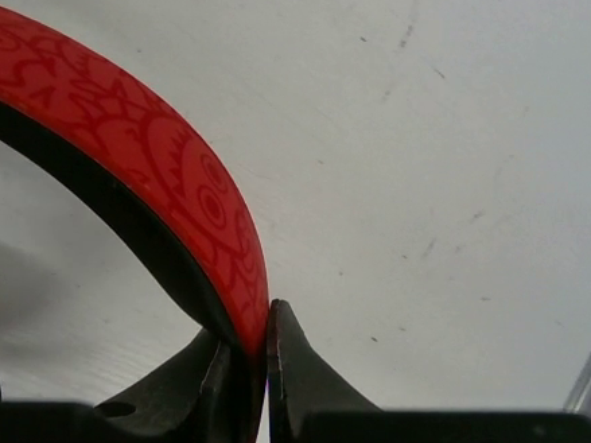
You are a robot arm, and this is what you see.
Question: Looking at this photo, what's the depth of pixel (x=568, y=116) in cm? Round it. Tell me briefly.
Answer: 39 centimeters or so.

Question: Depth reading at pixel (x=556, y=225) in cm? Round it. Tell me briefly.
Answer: I'd say 39 centimeters.

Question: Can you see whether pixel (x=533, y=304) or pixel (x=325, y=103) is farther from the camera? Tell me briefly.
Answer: That would be pixel (x=533, y=304).

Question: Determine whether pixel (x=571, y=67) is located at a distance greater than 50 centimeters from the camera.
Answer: No.

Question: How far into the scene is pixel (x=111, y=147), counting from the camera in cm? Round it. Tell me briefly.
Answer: Somewhere near 9 centimeters.

